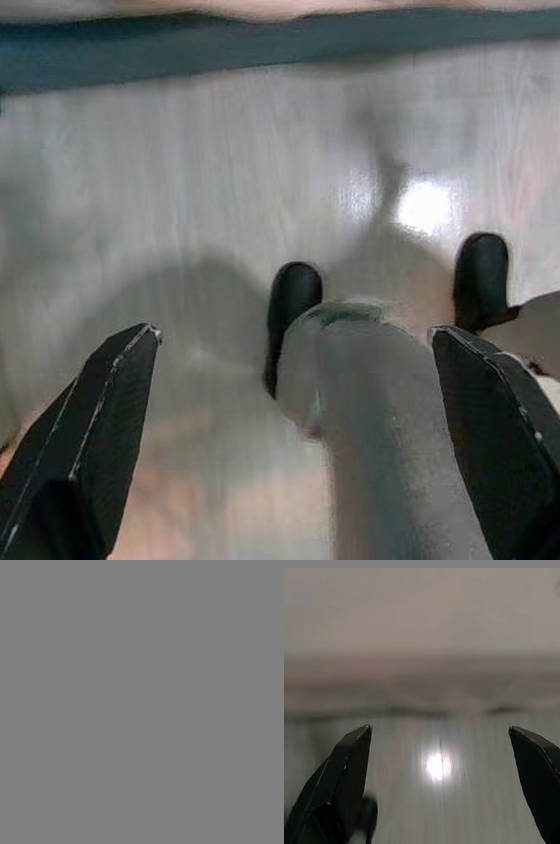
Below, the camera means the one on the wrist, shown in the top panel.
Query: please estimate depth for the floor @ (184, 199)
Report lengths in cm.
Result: 61.3 centimeters.
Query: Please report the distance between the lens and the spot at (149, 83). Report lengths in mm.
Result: 579 millimeters.
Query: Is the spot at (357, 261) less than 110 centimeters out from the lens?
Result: Yes.
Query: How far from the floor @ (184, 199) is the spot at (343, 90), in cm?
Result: 25.0 centimeters.
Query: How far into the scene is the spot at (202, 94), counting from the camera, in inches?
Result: 23.3 inches.
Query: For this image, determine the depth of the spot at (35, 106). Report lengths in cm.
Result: 58.0 centimeters.
